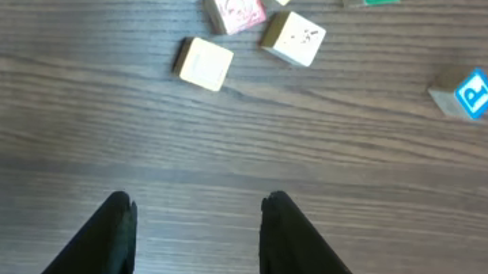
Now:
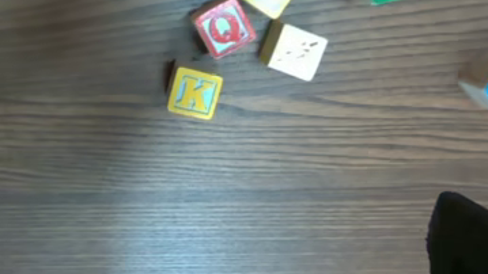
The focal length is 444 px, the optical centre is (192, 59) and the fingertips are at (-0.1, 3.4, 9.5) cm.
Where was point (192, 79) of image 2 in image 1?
[206, 50]
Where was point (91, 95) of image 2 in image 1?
[103, 63]
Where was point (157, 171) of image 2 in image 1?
[154, 147]
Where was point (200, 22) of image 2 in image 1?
out of view
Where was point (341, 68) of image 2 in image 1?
[331, 66]
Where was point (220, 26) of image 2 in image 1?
[236, 4]
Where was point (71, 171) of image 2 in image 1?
[71, 139]
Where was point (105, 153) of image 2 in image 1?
[107, 124]
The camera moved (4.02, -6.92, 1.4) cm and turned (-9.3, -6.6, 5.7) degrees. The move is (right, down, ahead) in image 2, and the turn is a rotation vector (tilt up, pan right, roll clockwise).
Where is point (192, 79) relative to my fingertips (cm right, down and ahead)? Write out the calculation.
Same point in image 1: (206, 50)
Lens distortion: small
Corrected for the turn = (206, 50) rotated by (9.3, 6.6, -5.7) degrees = (254, -27)
Shift in y = -27 − 79 = -106 px
Pixels from centre = -27 − 59 = -86 px
Depth = (focal length × move down − pixels from centre × move ahead) ÷ shift = (444 × (-6.92) − (-86) × 1.4) ÷ (-106) = (-3072.48 − (-120.4)) ÷ (-106) = -2952.08 ÷ (-106) = 27.8 cm
Right of the camera = (x − centre x) × depth ÷ focal length = (192 − 192) × 27.8 ÷ 444 = 0.0 cm
Down from the camera = (y − centre y) × depth ÷ focal length = (79 − 59) × 27.8 ÷ 444 = 1.3 cm
Offset = (right, down, depth) − fingertips = (0.0, 1.3, 27.8) − (-0.1, 3.4, 9.5) = (0.1, -2.1, 18.3) cm
Would closing now pinch that exact spot? no
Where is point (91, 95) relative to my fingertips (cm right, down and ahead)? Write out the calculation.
Same point in image 1: (103, 63)
Lens distortion: small
Corrected for the turn = (103, 63) rotated by (9.3, 6.6, -5.7) degrees = (152, -3)
Shift in y = -3 − 95 = -98 px
Pixels from centre = -3 − 59 = -62 px
Depth = (focal length × move down − pixels from centre × move ahead) ÷ shift = (444 × (-6.92) − (-62) × 1.4) ÷ (-98) = (-3072.48 − (-86.8)) ÷ (-98) = -2985.68 ÷ (-98) = 30.5 cm
Right of the camera = (x − centre x) × depth ÷ focal length = (91 − 192) × 30.5 ÷ 444 = -6.9 cm
Down from the camera = (y − centre y) × depth ÷ focal length = (95 − 59) × 30.5 ÷ 444 = 2.5 cm
Offset = (right, down, depth) − fingertips = (-6.9, 2.5, 30.5) − (-0.1, 3.4, 9.5) = (-6.8, -0.9, 21.0) cm
Would closing now pinch that exact spot? no
